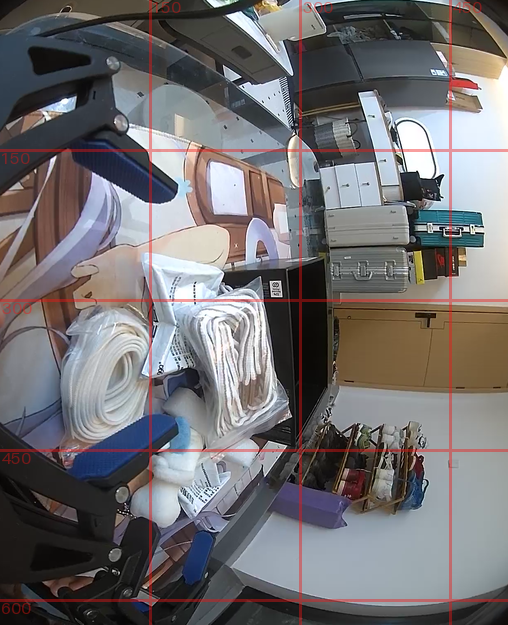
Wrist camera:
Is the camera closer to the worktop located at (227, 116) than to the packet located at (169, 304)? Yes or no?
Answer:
no
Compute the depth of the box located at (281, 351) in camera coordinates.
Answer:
Somewhere near 7.9 inches.
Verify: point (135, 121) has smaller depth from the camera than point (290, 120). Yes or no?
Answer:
yes
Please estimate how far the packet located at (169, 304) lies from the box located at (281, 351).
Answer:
Roughly 4.0 inches.
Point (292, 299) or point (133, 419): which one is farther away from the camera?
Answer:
Point (292, 299) is more distant.
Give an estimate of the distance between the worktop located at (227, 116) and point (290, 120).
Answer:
The distance is about 72.3 inches.
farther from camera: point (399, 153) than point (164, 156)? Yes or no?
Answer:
yes
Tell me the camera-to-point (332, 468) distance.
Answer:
Roughly 57.4 inches from the viewpoint.
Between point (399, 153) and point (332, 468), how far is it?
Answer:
~91.8 inches
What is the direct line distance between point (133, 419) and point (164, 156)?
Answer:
Around 7.5 inches, point to point.
